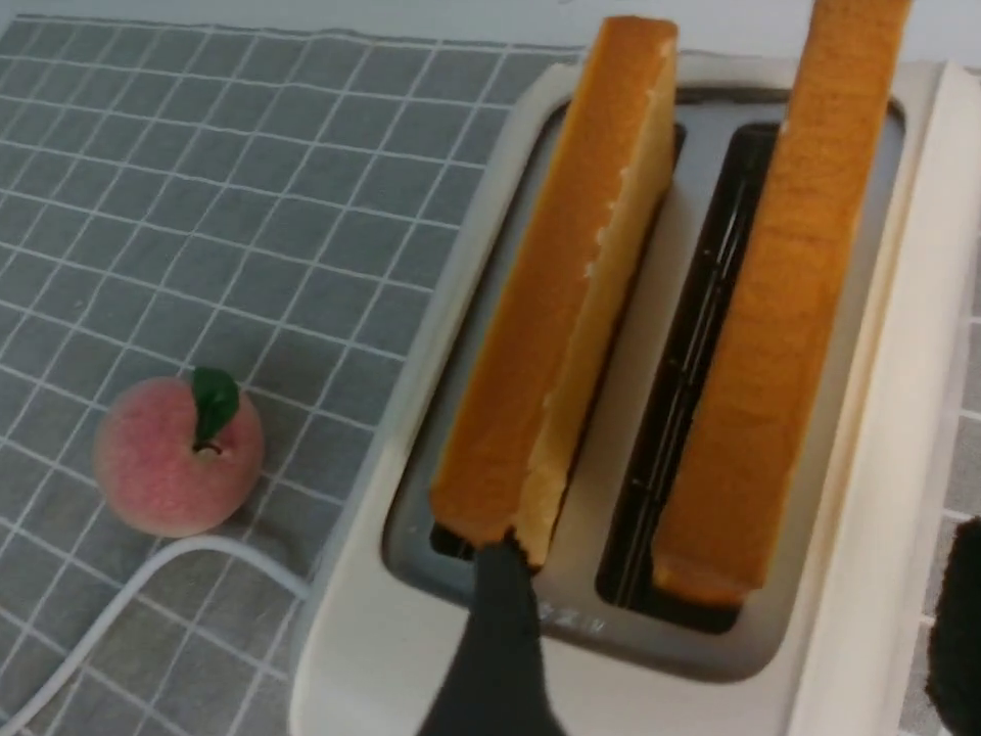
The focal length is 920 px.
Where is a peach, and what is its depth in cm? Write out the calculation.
Location: (178, 454)
Opposite edges: (95, 472), (263, 438)
Size in the image = √((263 - 95)² + (472 - 438)²) = 171 px
Actual size ≈ 7.9 cm
Distance = focal length · actual size / size in the image = 920 · 7.9 / 171 = 42.5 cm
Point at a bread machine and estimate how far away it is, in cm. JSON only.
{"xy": [373, 654], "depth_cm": 21.7}
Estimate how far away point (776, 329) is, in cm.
16.4
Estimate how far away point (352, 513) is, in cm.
23.8
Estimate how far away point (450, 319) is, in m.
0.25
